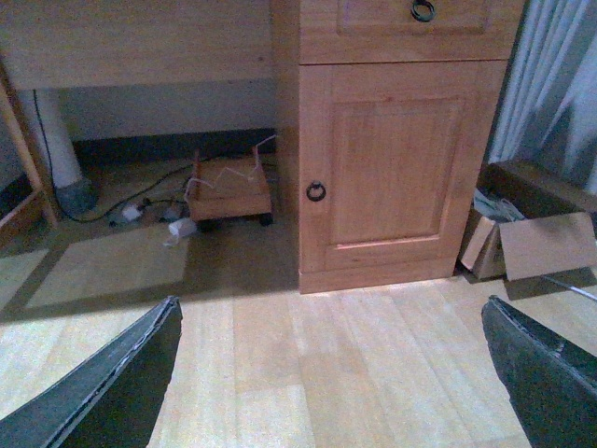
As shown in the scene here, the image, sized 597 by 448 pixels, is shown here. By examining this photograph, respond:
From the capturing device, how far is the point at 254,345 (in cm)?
78.6

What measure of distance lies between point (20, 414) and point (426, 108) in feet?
2.630

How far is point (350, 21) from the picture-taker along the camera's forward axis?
0.635 metres

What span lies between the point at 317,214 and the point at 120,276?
1.899 feet

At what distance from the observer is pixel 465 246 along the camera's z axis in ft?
3.007

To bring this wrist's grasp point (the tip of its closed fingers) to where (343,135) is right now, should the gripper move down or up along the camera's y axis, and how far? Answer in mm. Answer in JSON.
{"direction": "up", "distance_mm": 210}

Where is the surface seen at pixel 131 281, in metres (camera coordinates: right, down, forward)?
(-0.445, 0.141, 0.986)

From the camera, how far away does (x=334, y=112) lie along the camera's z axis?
0.726 meters

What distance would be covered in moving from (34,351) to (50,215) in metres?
0.649

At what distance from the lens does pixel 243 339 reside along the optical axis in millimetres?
802

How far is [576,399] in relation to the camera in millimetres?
71

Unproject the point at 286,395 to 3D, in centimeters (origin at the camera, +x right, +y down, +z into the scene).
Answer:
(-2.2, 30.9, 68.5)

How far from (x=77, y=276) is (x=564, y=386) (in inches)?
45.13

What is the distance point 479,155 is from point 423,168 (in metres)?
0.123

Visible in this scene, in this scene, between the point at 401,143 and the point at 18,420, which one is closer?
the point at 18,420

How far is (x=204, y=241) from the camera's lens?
1144 millimetres

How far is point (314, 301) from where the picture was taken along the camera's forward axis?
2.960ft

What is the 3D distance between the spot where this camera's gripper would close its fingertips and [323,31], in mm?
650

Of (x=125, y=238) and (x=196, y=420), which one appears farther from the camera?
(x=125, y=238)

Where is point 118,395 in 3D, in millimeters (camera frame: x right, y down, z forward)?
(-35, 33, 72)

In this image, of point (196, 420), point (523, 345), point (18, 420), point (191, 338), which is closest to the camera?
point (18, 420)

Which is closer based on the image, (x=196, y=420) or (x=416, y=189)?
(x=196, y=420)

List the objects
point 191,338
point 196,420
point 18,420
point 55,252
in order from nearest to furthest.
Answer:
point 18,420
point 196,420
point 191,338
point 55,252

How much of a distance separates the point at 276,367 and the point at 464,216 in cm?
54.8

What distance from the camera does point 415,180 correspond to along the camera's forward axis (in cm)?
82.5

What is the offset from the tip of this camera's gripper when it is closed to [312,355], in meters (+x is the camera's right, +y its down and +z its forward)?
(0.021, 0.239, 0.665)

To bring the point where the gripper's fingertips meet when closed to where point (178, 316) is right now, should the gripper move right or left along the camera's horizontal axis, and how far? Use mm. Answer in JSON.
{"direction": "left", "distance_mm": 40}
